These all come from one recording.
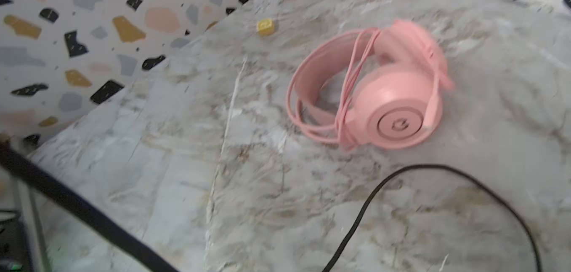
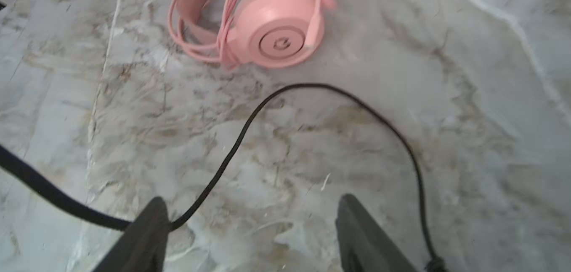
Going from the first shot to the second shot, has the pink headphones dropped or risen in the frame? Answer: Risen
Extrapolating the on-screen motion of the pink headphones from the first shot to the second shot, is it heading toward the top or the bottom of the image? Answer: The top
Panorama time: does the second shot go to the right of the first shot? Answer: Yes
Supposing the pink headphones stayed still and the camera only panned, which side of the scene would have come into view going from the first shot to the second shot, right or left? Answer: Right
